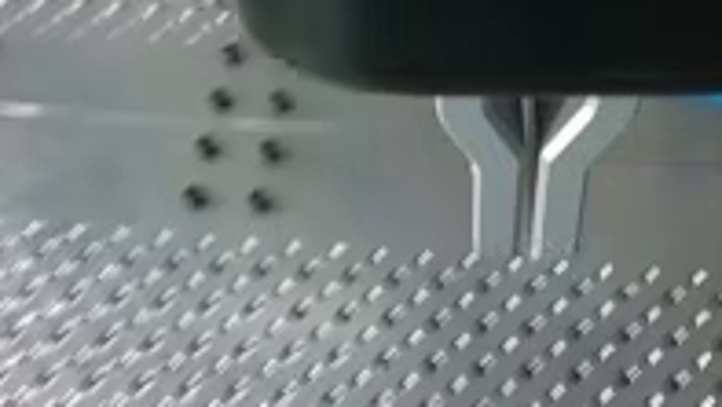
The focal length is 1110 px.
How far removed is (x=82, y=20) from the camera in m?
0.596

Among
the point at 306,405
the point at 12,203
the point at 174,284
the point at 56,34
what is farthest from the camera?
the point at 56,34

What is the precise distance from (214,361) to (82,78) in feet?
0.588

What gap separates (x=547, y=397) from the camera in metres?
0.453

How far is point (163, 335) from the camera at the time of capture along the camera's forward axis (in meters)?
0.484

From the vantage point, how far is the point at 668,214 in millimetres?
493

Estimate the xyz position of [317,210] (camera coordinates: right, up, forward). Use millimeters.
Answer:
(-20, -3, 512)

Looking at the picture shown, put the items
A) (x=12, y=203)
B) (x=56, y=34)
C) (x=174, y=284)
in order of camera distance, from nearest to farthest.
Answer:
(x=174, y=284) < (x=12, y=203) < (x=56, y=34)

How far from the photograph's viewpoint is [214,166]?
532 mm

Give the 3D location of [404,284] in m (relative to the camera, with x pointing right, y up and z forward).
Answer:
(0.019, -0.035, 0.486)

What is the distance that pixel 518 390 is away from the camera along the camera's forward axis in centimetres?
45.2

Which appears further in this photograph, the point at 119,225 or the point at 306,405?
the point at 119,225

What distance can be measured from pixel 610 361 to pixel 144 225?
21.8 cm

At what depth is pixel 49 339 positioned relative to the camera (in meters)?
0.489

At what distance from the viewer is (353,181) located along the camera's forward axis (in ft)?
1.704

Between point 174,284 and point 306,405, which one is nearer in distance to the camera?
point 306,405

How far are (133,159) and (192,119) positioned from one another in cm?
3.5

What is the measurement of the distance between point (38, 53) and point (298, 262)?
0.192m

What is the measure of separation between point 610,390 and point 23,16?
1.188 ft

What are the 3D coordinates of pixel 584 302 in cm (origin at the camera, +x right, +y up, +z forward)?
(9.6, -4.2, 47.2)

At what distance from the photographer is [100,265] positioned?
1.662ft

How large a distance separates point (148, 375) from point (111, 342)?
2.4 centimetres

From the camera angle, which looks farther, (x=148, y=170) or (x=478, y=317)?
(x=148, y=170)
